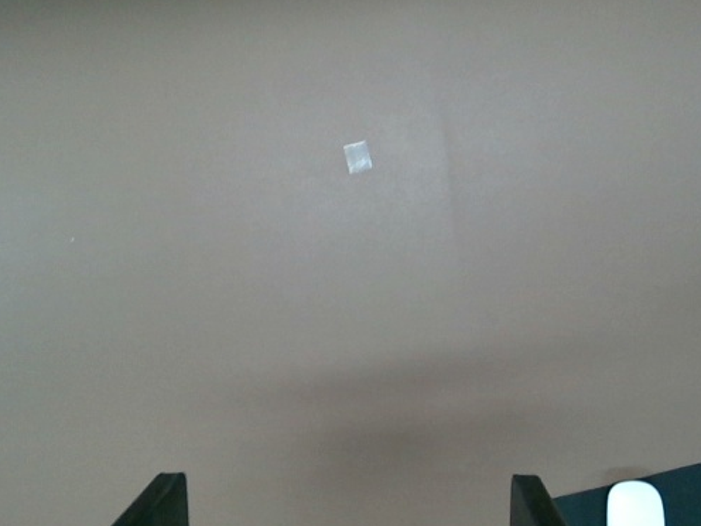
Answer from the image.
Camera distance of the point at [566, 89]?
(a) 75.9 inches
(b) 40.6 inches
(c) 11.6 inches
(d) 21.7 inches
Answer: (d) 21.7 inches
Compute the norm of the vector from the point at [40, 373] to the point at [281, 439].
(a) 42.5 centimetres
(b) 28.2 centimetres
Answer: (b) 28.2 centimetres
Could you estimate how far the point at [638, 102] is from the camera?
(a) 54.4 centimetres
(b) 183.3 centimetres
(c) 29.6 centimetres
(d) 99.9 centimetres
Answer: (a) 54.4 centimetres
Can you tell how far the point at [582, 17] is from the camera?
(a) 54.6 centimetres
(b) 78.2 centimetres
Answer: (a) 54.6 centimetres
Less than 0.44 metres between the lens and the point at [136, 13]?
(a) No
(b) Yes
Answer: (a) No
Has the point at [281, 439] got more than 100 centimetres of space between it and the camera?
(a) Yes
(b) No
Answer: (b) No
